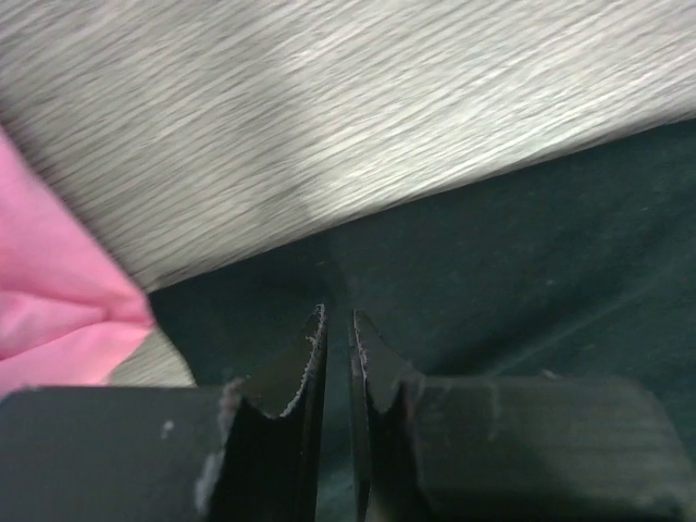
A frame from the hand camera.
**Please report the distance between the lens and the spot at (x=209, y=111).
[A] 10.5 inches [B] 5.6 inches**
[B] 5.6 inches

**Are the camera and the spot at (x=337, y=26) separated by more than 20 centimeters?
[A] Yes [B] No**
[B] No

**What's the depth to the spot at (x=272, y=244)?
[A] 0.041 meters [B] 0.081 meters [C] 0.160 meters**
[C] 0.160 meters

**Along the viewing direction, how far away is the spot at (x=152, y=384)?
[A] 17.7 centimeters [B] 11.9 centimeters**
[A] 17.7 centimeters

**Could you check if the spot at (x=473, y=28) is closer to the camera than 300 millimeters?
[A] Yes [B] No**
[A] Yes

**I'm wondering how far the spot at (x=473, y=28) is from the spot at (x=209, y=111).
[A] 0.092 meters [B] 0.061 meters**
[A] 0.092 meters

